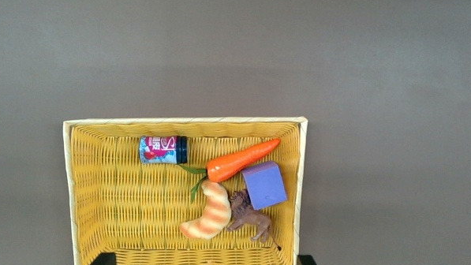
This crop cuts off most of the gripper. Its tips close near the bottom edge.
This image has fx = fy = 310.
Should the jaws be shifted right to match up with the basket at x=130, y=204? (yes/no)
no
Along the approach axis only, how far from the fingertips to the basket at x=130, y=204? A rough figure will do.
The gripper's remaining advance to be level with the basket at x=130, y=204 is 40 centimeters.
How far are you from the striped croissant toy at x=216, y=215? Measure from the fingertips. A rough figure will do.
Distance from the fingertips to the striped croissant toy at x=216, y=215: 38 centimeters.
